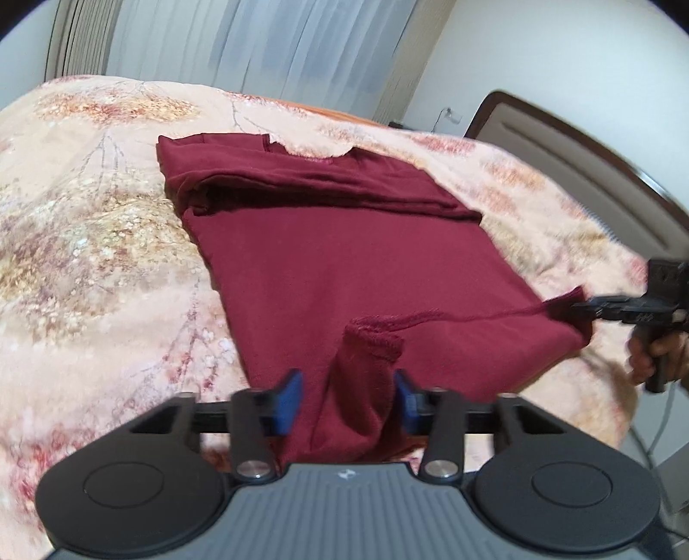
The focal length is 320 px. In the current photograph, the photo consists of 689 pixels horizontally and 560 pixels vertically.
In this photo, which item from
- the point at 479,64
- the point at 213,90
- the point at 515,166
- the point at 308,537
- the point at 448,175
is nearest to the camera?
the point at 308,537

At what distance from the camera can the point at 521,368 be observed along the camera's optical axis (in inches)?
8.20

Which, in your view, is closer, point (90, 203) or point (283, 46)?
point (90, 203)

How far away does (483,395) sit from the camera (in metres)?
0.190

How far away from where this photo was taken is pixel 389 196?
1.283 feet

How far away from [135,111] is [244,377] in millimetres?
460

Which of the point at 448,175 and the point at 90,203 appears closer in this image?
the point at 90,203

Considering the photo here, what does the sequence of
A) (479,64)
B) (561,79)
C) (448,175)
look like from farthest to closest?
(479,64) → (561,79) → (448,175)

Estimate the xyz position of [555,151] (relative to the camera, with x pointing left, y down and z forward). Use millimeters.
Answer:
(-1220, -866, 1439)

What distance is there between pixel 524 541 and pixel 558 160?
6.646 ft

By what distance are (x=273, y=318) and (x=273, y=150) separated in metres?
0.335

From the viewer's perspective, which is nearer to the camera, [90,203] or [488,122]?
[90,203]

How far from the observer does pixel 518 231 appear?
58.5 centimetres

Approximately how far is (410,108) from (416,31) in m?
0.815

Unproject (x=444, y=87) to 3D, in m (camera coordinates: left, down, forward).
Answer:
(-0.843, -1.849, 2.251)

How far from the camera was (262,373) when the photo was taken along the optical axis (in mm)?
162

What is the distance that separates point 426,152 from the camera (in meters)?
0.796

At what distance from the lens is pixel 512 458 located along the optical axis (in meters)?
0.056

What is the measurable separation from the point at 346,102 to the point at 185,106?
2519 millimetres

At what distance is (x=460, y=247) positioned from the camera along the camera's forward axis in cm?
38.0

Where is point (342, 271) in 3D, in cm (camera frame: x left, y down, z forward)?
(0.4, -2.3, 26.1)

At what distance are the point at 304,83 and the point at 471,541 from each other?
287.1cm

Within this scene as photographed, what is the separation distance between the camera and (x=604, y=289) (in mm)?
545
